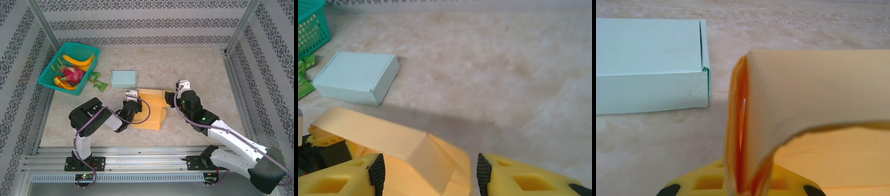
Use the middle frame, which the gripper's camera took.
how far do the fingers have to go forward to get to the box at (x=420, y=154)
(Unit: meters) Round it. Roughly 0.07 m
